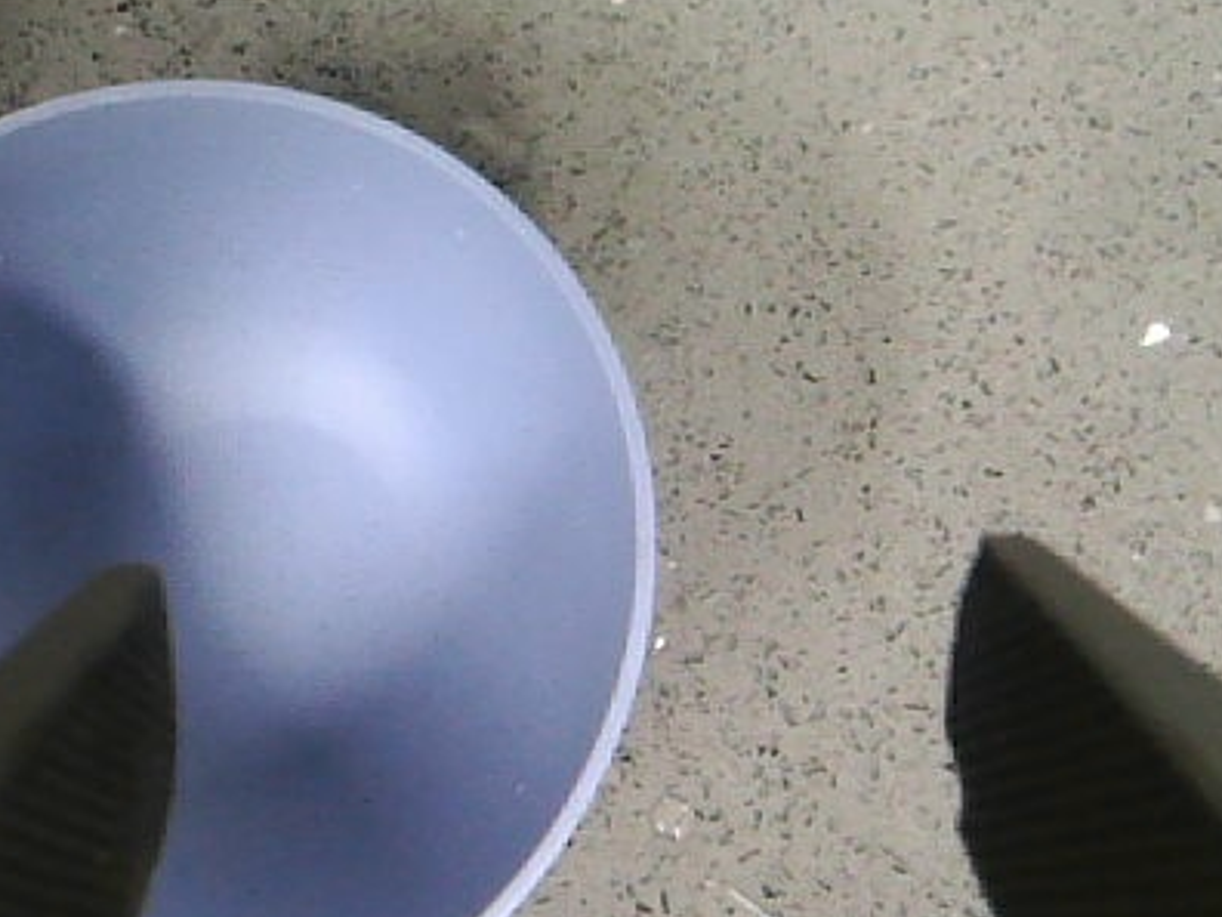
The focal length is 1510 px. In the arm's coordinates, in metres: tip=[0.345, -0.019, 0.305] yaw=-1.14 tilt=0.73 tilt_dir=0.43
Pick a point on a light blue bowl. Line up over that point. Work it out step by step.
Light blue bowl: pixel (214, 331)
Spot straight below the gripper: (588, 745)
Offset right in the image ≈ -0.067 m
Offset up in the image ≈ 0.078 m
Image right, in the arm's axes = (cos(yaw), sin(yaw)) = (cos(-1.14), sin(-1.14)) = (0.418, -0.909)
Image up, in the arm's axes = (-sin(yaw), cos(yaw)) = (0.909, 0.418)
Move = offset right × image right + offset up × image up = -0.067 × (0.418, -0.909) + 0.078 × (0.909, 0.418) = (0.043, 0.094) m
Goal = tip + move = (0.345, -0.019) + (0.043, 0.094) = (0.388, 0.075) m
Length of the move = √(0.043² + 0.094²) = 0.103 m
Lined up to begin with (within 0.02 m)? 0.103 ≥ 0.02, so no
